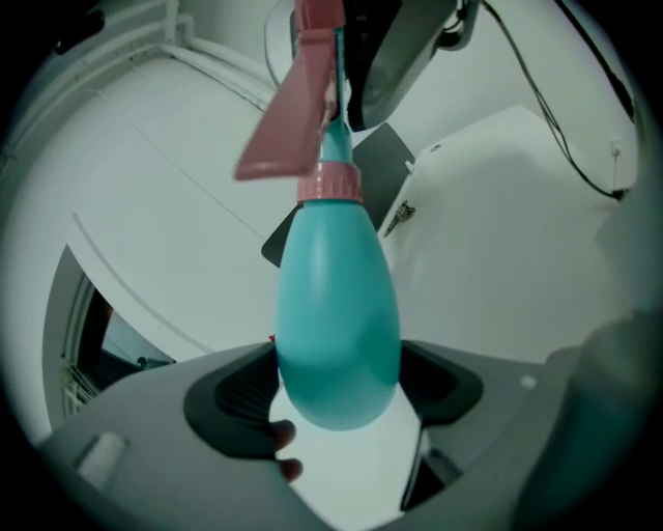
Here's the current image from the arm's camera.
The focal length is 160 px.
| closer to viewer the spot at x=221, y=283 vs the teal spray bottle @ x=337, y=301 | teal spray bottle @ x=337, y=301 |
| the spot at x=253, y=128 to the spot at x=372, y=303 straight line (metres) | 0.91 |
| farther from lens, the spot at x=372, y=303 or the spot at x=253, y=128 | spot at x=253, y=128 |
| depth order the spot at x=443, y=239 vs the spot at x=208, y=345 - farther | spot at x=208, y=345 |
